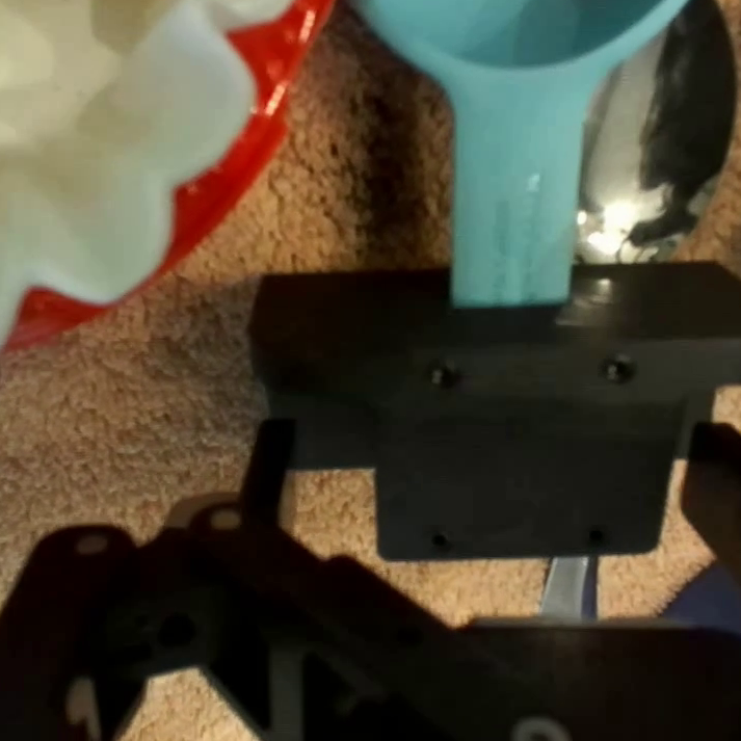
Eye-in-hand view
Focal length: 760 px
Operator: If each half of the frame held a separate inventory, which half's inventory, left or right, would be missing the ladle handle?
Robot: Left.
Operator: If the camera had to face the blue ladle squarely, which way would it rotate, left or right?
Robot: Right.
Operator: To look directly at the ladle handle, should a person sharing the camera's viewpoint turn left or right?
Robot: Right.
